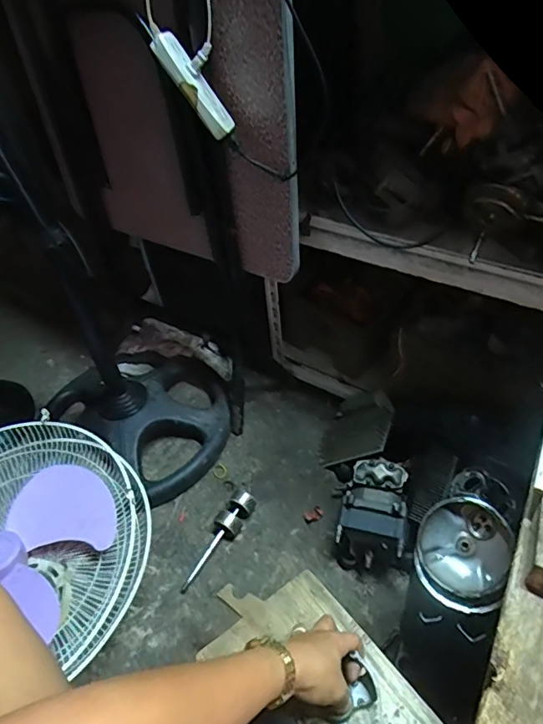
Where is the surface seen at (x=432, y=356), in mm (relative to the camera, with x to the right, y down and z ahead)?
(283, -10, 861)

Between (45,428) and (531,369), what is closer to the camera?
(531,369)

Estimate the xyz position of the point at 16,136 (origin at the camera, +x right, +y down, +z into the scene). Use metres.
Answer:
(-0.300, -0.264, 0.575)

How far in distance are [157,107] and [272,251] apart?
33.7 centimetres

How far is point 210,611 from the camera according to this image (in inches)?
30.53

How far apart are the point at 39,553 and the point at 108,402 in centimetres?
33.2

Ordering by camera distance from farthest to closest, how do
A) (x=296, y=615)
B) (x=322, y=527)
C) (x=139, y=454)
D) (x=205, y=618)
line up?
(x=139, y=454)
(x=322, y=527)
(x=205, y=618)
(x=296, y=615)

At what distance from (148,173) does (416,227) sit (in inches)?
20.60

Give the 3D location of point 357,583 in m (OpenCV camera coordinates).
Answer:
(0.138, 0.357, 0.788)

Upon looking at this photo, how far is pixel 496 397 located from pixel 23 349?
3.556ft

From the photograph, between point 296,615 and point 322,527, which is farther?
point 322,527

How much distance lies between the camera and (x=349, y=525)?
2.464 feet

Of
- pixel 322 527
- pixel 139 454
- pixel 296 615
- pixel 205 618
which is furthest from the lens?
pixel 139 454

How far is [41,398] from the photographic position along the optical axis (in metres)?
1.14

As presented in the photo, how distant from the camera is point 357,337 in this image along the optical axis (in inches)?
41.35

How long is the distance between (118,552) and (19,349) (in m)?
0.68

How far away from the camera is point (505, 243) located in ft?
2.25

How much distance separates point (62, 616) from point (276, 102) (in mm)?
792

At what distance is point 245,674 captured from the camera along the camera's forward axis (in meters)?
0.39

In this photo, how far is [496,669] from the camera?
1.323ft

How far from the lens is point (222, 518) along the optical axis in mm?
851

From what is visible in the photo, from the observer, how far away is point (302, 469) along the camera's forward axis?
3.150ft

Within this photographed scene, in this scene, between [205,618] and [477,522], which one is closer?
[477,522]
